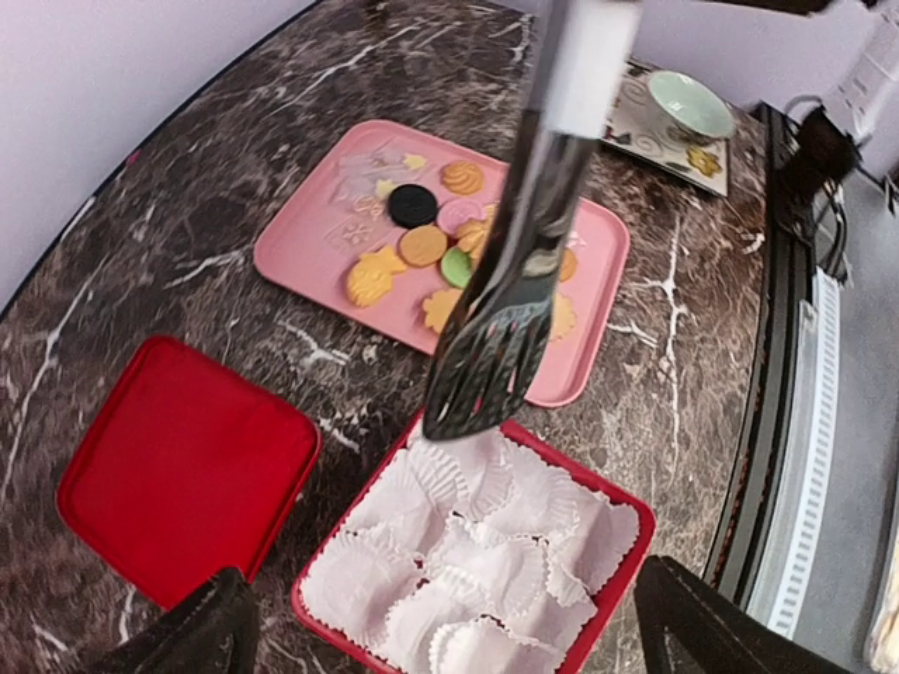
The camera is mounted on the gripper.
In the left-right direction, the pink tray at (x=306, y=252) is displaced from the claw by 12.0 cm to the left.
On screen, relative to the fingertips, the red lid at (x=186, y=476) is higher.
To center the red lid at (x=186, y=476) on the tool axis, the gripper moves 19.7 cm to the left and 14.2 cm down.
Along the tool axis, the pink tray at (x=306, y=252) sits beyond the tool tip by 34.5 cm.
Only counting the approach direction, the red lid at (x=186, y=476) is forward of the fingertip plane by 19.2 cm.
